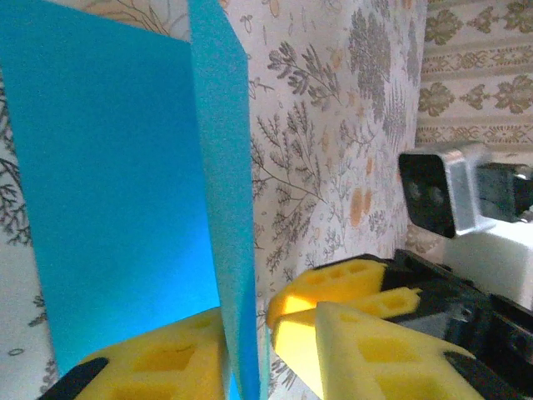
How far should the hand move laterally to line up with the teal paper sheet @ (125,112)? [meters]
0.045 to the left

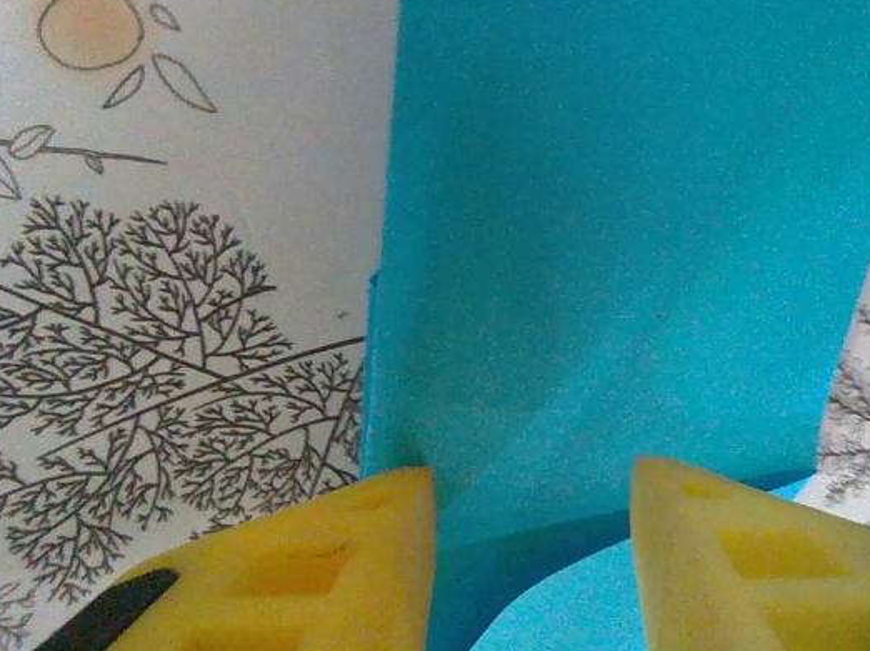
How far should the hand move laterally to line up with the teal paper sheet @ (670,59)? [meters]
0.020 to the right

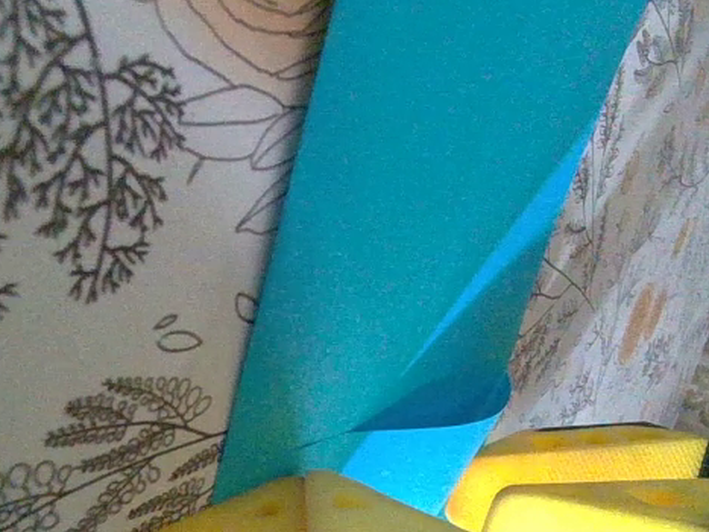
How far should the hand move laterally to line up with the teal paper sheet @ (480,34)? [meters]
0.026 to the right

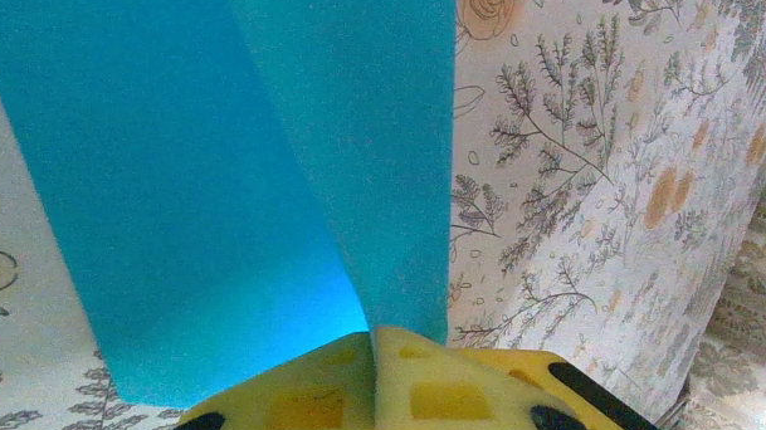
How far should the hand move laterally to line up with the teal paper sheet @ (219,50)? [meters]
0.028 to the left

